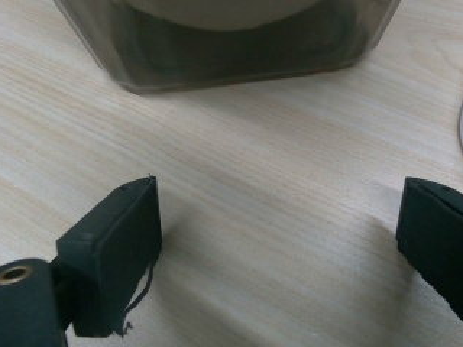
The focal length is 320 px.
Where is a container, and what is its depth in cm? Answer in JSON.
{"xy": [165, 44], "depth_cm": 11.1}
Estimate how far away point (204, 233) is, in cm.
10.5
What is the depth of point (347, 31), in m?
0.122
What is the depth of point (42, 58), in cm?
14.7
